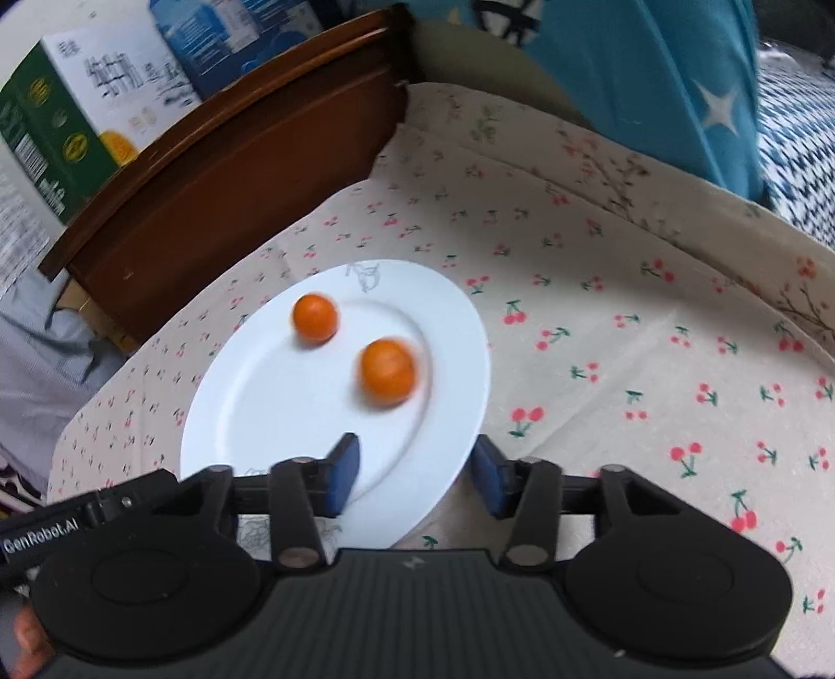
Input: If the white plate @ x=274, y=399 marks the destination, how far should the orange @ x=386, y=361 travel left/right, up/down and forward/back as the camera sees it?
1: left: 74 mm, down: 25 mm, forward: 44 mm 2: right: 74 mm, down: 25 mm, forward: 44 mm 3: right: 74 mm, up: 25 mm, forward: 44 mm 4: left: 74 mm, up: 25 mm, forward: 44 mm
Output: 1
Input: What horizontal direction, left or right, takes the cherry-print cloth @ x=633, y=354 to the white plate @ x=274, y=399 in this picture?
1: left 2: right
Output: 1
Input: Is the orange @ x=386, y=361 less than 55 mm wide?
1: Yes 2: No
Output: 1
